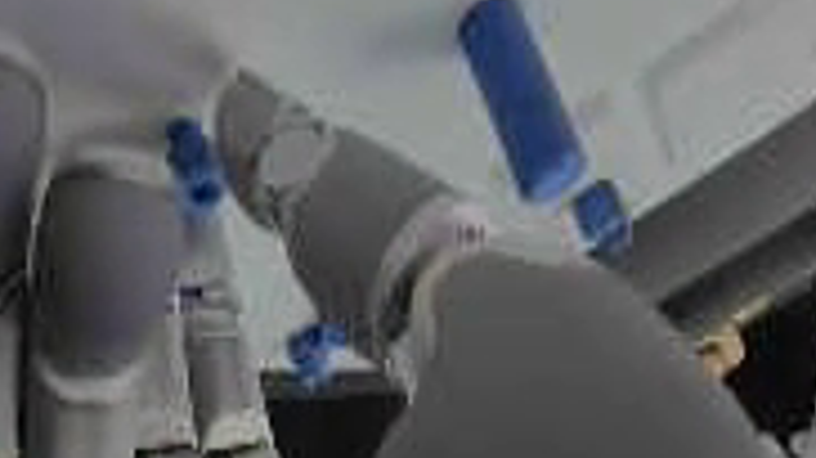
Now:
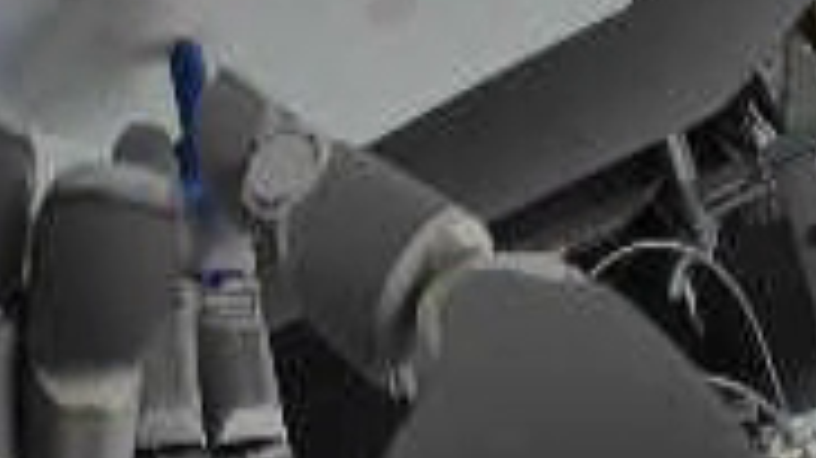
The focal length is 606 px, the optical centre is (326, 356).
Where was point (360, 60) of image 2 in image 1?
[777, 84]
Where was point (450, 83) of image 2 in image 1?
[799, 104]
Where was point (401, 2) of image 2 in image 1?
[810, 46]
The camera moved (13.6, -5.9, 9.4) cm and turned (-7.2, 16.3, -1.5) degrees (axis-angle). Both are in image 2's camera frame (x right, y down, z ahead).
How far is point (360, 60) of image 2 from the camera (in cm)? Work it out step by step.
Match in image 1: (777, 84)
Lens distortion: too large to triangulate
Depth by eye ≈ 17.3 cm
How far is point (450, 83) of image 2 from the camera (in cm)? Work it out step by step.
Match in image 1: (799, 104)
Lens distortion: too large to triangulate
Depth by eye ≈ 21.9 cm
